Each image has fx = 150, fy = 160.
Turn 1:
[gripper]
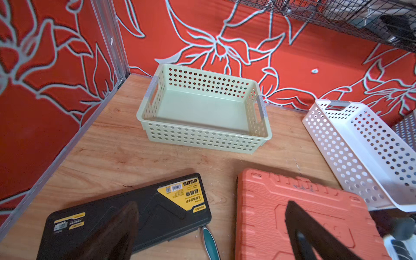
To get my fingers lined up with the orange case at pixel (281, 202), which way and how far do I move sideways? 13.1 centimeters right
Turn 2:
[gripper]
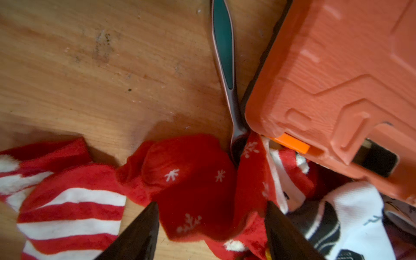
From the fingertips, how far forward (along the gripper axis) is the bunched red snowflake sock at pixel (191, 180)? 2.1 centimeters
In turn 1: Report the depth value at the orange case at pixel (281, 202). 26.9 centimeters
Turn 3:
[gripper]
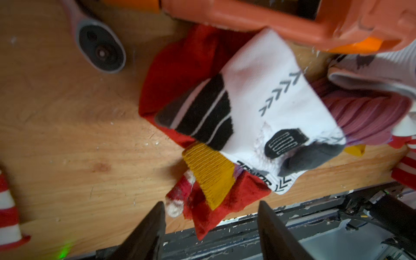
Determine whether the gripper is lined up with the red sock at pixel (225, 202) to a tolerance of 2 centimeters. nope
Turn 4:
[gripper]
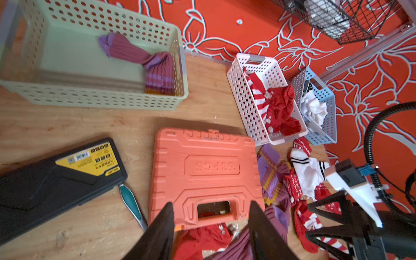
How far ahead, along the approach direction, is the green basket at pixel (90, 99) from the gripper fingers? 21.2 centimeters
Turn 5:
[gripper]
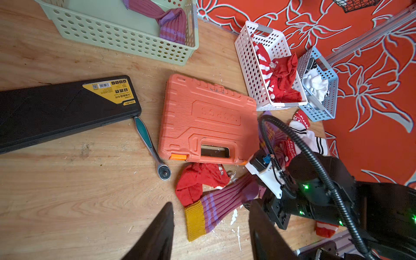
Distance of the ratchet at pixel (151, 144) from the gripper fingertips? 26.5 centimeters
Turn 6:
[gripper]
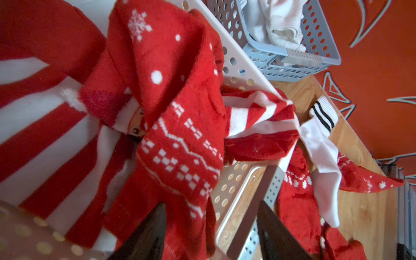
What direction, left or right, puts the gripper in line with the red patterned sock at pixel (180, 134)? left
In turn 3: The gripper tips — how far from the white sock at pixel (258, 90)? 8.5 centimeters
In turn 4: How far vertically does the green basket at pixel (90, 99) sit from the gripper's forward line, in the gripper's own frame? 0.4 centimeters up
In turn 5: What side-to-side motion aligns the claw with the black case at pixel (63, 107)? 26.4 centimeters left
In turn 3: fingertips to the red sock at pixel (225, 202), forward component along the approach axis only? 4.7 centimeters
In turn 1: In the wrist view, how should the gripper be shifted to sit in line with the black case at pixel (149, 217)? 10.2 centimeters left, then 15.2 centimeters down
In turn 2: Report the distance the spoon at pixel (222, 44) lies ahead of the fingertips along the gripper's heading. 7.7 centimeters
